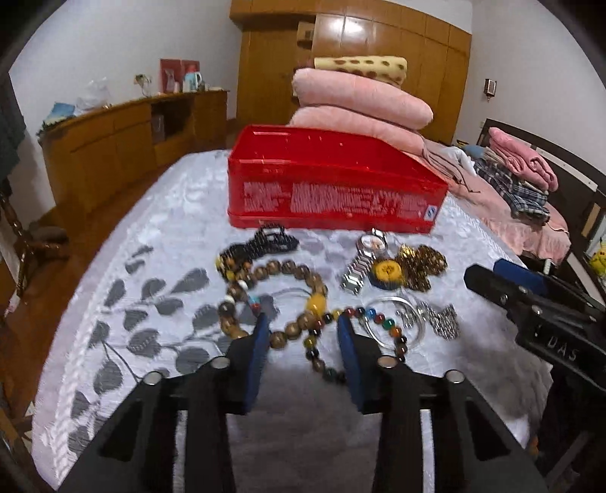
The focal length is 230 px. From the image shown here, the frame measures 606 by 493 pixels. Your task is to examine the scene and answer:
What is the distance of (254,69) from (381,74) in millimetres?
3286

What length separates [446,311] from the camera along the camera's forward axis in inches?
6.49

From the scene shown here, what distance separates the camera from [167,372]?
10.4 cm

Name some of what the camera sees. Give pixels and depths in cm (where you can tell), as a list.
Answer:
- coloured bead bracelet (380, 319)
- silver ball chain (439, 319)
- black bead string (265, 243)
- silver watch (364, 262): 19.4 cm
- wooden sideboard (125, 140): 107.3 cm
- red box (333, 190): 20.8 cm

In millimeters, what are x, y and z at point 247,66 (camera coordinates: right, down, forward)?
(-918, -3184, 2811)

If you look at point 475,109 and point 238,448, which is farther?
point 475,109

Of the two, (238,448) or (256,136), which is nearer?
(238,448)

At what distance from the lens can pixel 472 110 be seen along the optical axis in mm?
2044

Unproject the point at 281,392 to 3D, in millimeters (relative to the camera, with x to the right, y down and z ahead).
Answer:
(-11, 71, 109)

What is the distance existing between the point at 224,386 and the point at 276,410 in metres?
0.05

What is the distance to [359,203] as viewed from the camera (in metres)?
0.22

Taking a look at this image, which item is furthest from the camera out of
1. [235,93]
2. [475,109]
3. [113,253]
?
[235,93]

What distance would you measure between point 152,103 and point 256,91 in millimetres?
2472

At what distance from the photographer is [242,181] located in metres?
0.19

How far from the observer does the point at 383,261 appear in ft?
0.65

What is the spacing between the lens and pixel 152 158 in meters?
1.41

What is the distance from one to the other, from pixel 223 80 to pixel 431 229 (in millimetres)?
3816

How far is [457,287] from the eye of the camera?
0.623 ft
